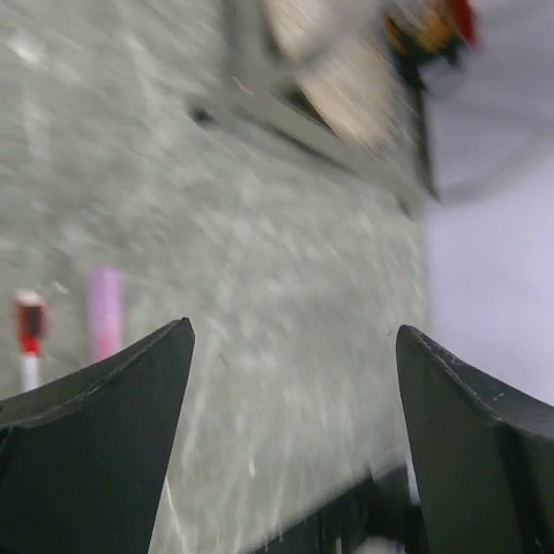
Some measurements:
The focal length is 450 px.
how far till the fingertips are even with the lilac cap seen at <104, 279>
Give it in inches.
Only counting the approach direction, the lilac cap seen at <104, 279> is forward of the fingertip plane by 5 in.
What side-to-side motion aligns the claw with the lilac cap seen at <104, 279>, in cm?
With respect to the gripper tips, the lateral displacement of the lilac cap seen at <104, 279> is 14 cm to the left.
